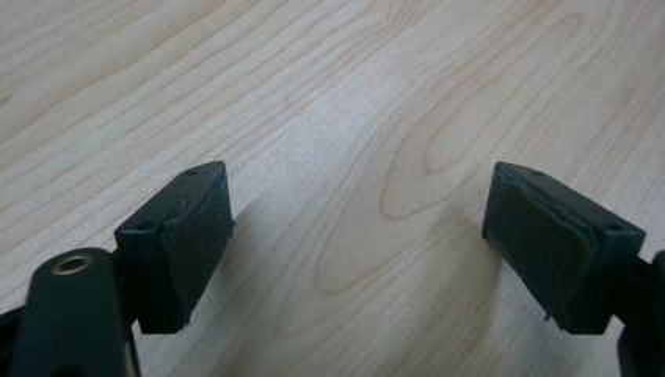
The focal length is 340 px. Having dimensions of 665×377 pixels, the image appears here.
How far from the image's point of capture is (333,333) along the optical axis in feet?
0.299

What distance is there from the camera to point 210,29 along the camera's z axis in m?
0.139

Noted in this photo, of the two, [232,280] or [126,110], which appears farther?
[126,110]

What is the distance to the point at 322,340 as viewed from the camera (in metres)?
0.090

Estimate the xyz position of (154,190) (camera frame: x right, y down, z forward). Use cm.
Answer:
(-5.7, 0.1, 10.9)

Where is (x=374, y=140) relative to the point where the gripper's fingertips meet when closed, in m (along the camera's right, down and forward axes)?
(0.009, -0.012, 0.009)

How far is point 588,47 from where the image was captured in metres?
0.137

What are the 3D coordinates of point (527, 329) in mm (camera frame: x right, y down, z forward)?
(53, 38, 92)

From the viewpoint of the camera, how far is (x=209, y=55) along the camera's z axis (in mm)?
133

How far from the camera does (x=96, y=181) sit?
0.360 feet

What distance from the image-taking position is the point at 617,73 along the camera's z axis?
0.430 ft

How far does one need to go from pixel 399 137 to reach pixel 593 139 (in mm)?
69

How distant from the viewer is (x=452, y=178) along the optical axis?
0.364ft

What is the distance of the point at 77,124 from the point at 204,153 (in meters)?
0.048

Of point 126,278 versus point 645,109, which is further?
point 645,109

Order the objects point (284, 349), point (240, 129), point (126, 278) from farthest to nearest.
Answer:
point (240, 129), point (284, 349), point (126, 278)

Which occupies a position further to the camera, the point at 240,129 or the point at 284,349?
the point at 240,129

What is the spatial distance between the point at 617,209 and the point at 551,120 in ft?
0.119

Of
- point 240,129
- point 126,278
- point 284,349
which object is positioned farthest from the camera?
point 240,129

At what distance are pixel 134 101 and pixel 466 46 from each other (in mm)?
129

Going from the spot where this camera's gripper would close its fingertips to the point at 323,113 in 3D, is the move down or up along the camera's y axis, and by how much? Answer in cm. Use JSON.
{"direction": "up", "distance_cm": 2.2}

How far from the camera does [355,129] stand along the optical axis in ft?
0.390

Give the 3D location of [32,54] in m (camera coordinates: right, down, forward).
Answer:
(-0.118, -0.053, 0.133)

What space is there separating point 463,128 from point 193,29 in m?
0.114

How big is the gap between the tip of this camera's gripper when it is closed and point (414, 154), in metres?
0.025

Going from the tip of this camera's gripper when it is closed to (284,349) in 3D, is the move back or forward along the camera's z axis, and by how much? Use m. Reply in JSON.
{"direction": "back", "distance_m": 0.018}

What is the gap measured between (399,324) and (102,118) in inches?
4.75
